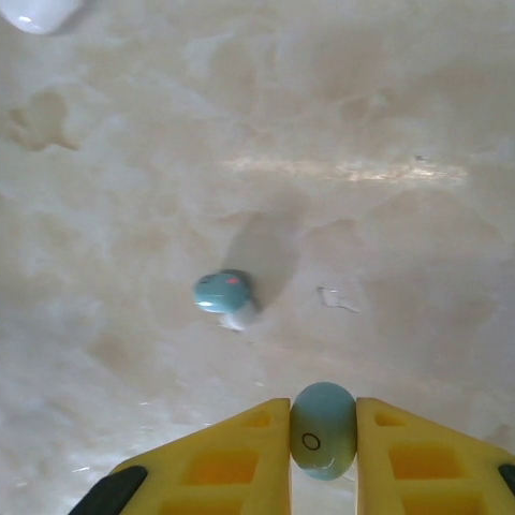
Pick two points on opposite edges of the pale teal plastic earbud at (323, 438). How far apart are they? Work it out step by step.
True size ≈ 2.0 cm
Opposite edges: (323, 382), (323, 480)
Size in the image = 480 − 382 = 98 px
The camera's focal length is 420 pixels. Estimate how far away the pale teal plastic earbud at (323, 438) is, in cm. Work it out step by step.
Depth = focal length × true size ÷ size in the image = 420 × 2.0 ÷ 98 = 8.6 cm
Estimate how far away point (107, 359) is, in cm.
21.7
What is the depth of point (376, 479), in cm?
6.1
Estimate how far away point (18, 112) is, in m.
0.200
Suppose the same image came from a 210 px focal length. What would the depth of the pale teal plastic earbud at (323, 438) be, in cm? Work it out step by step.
Depth = focal length × true size ÷ size in the image = 210 × 2.0 ÷ 98 = 4.3 cm
